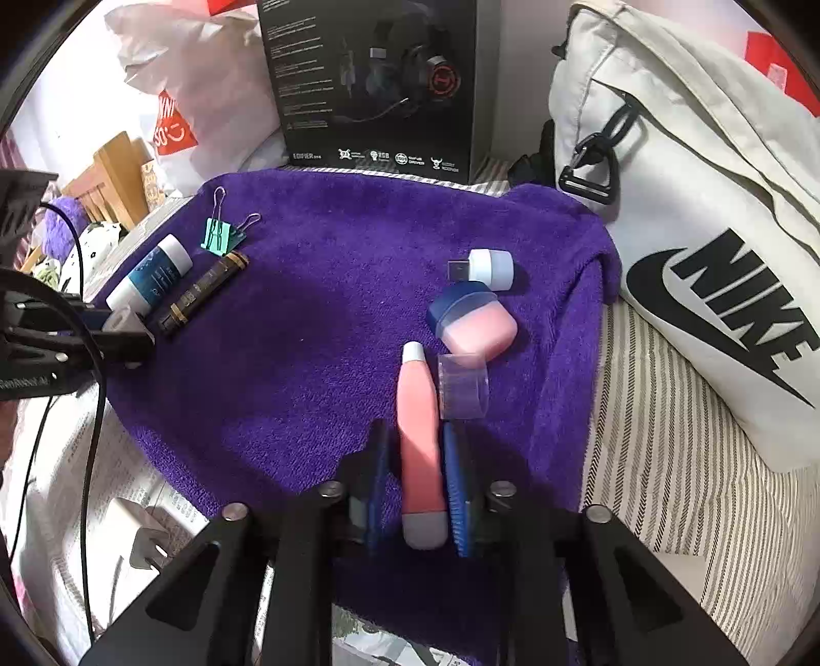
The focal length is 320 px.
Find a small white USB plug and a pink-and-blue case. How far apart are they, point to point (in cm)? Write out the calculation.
Small white USB plug: pixel (490, 269), depth ≈ 15.6 cm
Pink-and-blue case: pixel (477, 323), depth ≈ 13.9 cm
Difference across the image ≈ 3.1 cm
Depth difference = 15.6 − 13.9 = 1.7 cm
Distance = √(difference across the image² + depth difference²) = √(3.1² + 1.7²) = 3.5 cm
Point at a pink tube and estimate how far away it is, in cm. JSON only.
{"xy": [421, 436], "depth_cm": 11.5}
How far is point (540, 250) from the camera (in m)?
0.167
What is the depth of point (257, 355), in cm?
15.4
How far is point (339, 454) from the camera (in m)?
0.125
